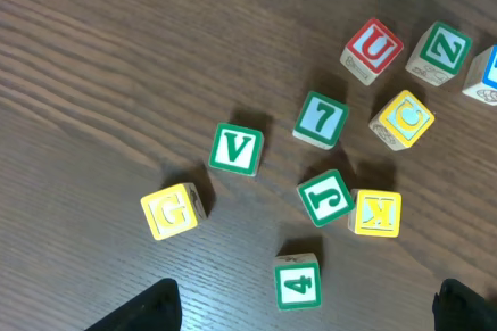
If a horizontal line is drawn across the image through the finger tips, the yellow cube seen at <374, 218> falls above it.
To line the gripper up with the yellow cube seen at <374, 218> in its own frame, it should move 5 centimeters right and 7 centimeters down.
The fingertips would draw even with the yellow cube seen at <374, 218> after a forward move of 14 centimeters.
